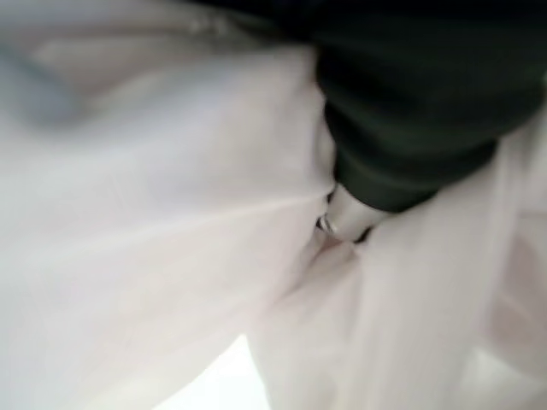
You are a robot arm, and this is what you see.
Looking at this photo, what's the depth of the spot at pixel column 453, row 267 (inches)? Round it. Its depth is about 3 inches.
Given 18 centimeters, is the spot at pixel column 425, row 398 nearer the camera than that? Yes.
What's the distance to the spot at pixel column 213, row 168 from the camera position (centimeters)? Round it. 6 centimeters or so.
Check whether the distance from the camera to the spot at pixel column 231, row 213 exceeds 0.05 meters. Yes.
